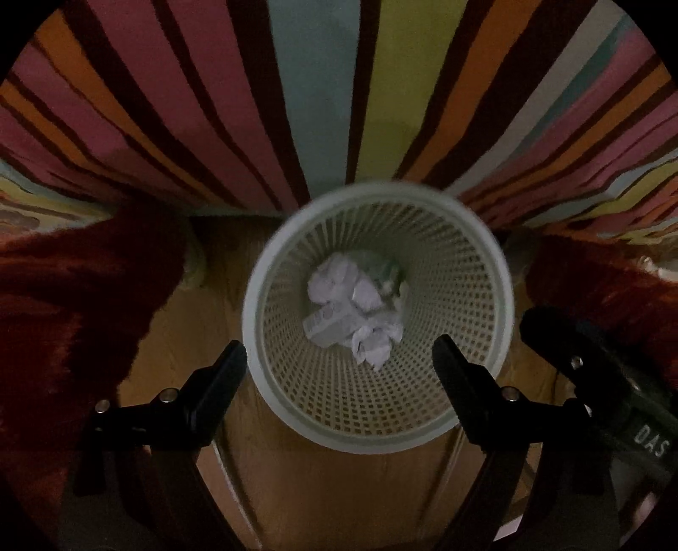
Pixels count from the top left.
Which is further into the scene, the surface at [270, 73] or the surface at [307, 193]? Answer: surface at [307, 193]
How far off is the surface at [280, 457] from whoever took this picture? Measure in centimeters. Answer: 42.7
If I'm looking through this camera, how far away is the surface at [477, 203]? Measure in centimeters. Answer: 22.9
